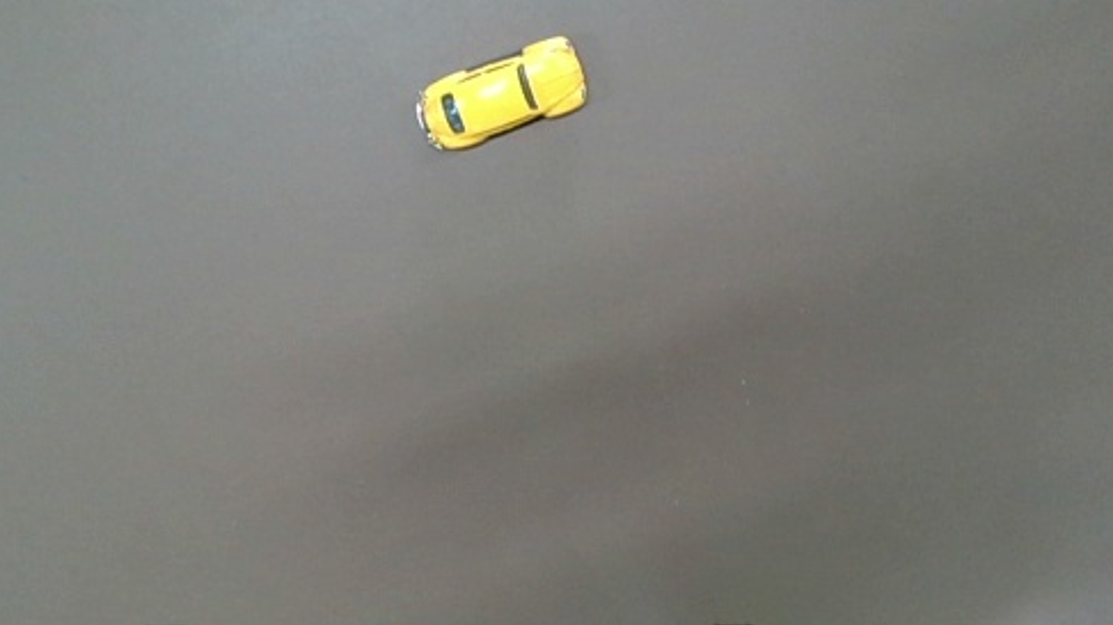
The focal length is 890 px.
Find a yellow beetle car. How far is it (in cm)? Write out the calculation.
Position in the image: (488, 99)
Opposite edges: (421, 122), (581, 68)
Apparent size = sqrt((581 - 421)^2 + (122 - 68)^2) = 169 px
True size: about 11.0 cm
Distance = focal length * true size / apparent size = 890 * 11.0 / 169 = 57.9 cm
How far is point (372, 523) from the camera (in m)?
0.665
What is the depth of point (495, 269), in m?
0.618
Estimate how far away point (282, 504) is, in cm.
66.1
